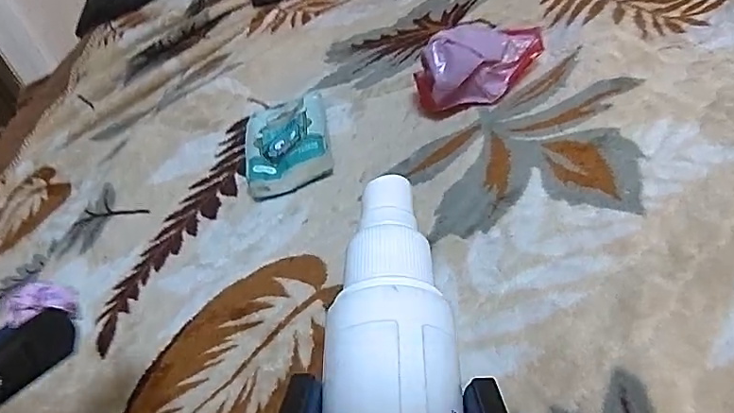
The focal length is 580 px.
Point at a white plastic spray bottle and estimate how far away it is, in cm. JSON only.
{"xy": [395, 400], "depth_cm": 10.4}
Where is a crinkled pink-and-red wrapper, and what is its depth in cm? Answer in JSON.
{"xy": [471, 70], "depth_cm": 32.4}
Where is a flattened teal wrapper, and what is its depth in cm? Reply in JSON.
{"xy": [289, 146], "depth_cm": 35.5}
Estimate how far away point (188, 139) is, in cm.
43.0
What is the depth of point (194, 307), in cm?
30.4
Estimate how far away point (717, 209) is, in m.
0.226
